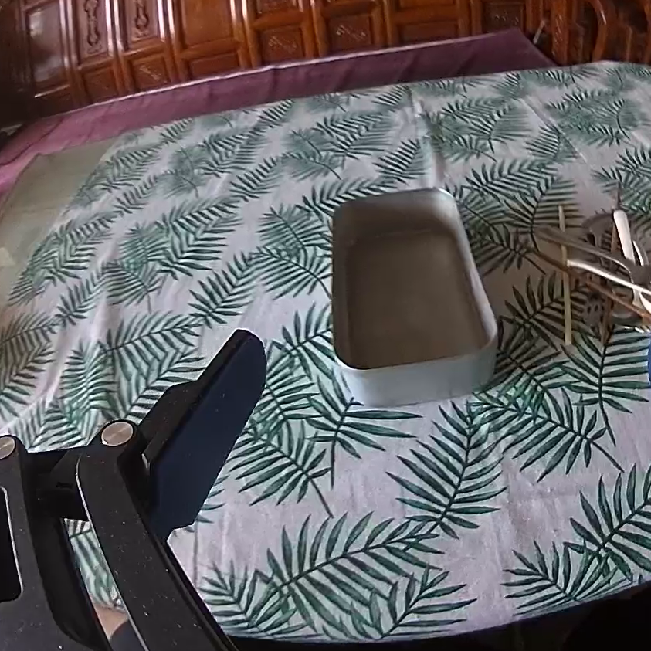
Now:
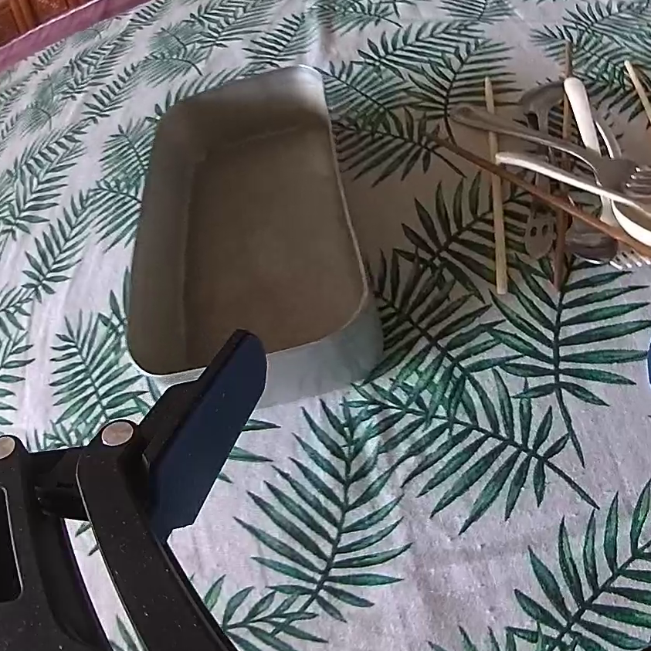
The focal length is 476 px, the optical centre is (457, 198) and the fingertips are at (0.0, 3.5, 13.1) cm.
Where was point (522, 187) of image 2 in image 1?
[583, 282]
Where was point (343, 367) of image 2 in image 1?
[467, 382]
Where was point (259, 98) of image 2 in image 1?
[407, 208]
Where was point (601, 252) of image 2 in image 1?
[632, 323]
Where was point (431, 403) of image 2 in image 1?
[522, 405]
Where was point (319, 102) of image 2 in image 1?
[452, 217]
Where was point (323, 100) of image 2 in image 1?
[456, 216]
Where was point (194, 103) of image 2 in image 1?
[355, 206]
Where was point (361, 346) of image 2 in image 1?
[482, 370]
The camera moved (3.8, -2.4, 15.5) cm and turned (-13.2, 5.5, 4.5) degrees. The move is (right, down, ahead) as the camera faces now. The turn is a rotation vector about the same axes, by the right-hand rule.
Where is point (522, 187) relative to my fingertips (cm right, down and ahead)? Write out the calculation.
In image 1: (583, 282)
Lens distortion: too large to triangulate
Depth by eye ≈ 28.2 cm
Right of the camera = (x - centre x) × depth / focal length = (522 - 457) × 28.2 / 476 = 3.9 cm
Down from the camera = (y - centre y) × depth / focal length = (187 - 198) × 28.2 / 476 = -0.7 cm
Offset = (right, down, depth) - fingertips = (3.9, -0.7, 28.2) - (0.0, 3.5, 13.1) = (3.9, -4.2, 15.1) cm
Would the fingertips close on that exact spot? no
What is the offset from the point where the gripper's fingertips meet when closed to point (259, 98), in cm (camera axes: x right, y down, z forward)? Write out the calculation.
In image 1: (407, 208)
Lens distortion: too large to triangulate
Depth by eye ≈ 31.2 cm
Right of the camera ≈ -14.0 cm
Down from the camera ≈ -7.1 cm
Offset = (right, down, depth) - fingertips = (-14.0, -7.1, 31.2) - (0.0, 3.5, 13.1) = (-14.0, -10.6, 18.1) cm
Would the fingertips close on that exact spot? no
